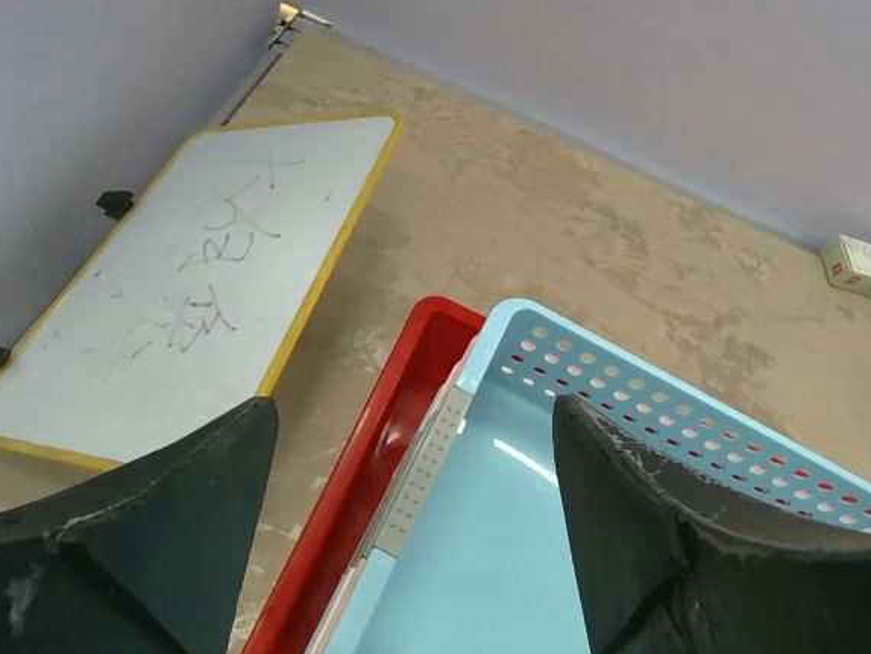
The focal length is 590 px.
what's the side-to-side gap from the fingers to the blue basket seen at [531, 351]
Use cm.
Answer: right by 5.7 cm
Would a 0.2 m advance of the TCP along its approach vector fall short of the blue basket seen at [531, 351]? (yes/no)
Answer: no
